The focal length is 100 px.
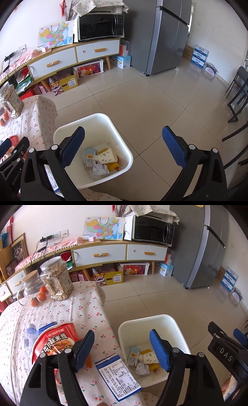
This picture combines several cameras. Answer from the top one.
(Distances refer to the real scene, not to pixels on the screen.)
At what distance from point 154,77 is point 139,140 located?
79.7 cm

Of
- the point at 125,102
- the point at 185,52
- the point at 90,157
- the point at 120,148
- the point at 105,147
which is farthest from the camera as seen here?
the point at 185,52

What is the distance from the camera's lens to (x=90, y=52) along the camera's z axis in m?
0.810

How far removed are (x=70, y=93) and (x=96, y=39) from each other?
592 mm

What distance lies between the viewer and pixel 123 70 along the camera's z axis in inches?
44.64

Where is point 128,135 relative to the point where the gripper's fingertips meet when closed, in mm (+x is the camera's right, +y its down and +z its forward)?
(26, 179, 437)

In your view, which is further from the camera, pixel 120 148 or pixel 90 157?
pixel 90 157

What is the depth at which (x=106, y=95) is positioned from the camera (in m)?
0.808

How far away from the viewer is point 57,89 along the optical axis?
0.742 m

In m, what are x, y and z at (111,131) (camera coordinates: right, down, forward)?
(-0.044, 0.109, 0.324)

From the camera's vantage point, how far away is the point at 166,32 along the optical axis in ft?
2.405

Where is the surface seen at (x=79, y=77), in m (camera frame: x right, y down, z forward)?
(-0.489, -0.265, 0.951)

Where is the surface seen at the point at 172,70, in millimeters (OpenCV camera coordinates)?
(753, -479, 1301)

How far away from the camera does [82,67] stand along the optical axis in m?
0.901

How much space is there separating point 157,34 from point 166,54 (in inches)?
13.48

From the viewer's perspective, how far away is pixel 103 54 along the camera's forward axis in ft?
2.984

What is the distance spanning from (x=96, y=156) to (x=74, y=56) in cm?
83.4

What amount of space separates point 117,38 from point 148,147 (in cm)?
104.6

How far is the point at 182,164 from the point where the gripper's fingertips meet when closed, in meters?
0.090

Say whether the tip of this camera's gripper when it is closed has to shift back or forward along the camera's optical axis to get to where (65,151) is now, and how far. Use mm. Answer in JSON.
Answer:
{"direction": "back", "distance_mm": 68}

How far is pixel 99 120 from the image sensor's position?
1.141 ft

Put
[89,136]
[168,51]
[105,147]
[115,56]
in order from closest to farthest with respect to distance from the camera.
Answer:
[89,136] < [105,147] < [168,51] < [115,56]

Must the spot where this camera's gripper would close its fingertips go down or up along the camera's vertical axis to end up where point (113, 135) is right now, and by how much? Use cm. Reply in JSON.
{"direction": "down", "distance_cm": 8.4}

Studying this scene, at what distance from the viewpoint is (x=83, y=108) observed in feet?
2.259

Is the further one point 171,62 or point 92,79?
point 171,62

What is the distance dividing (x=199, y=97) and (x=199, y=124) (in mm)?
464

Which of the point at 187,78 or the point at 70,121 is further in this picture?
the point at 187,78
